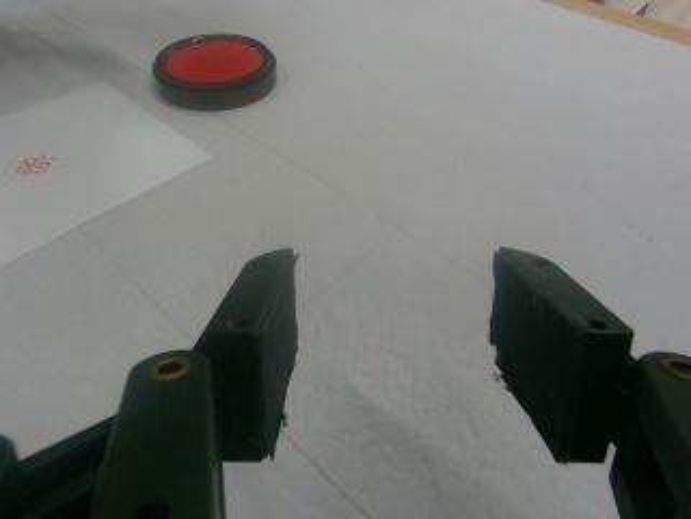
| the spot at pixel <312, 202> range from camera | 21 centimeters |
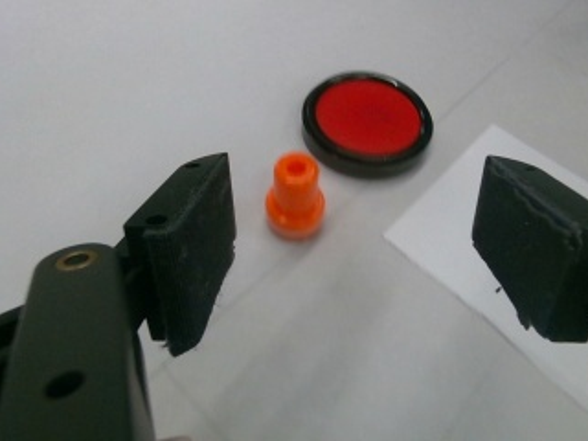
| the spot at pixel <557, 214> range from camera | 8 centimeters |
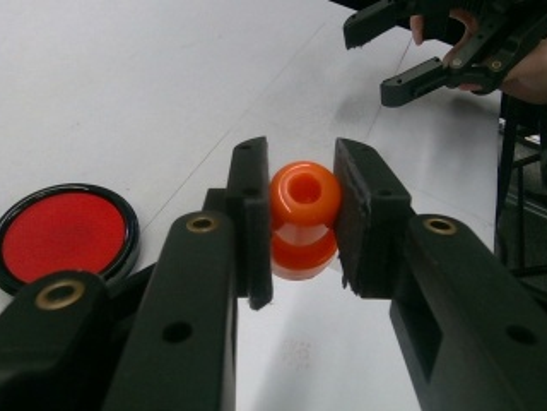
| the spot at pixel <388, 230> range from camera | 8 centimeters |
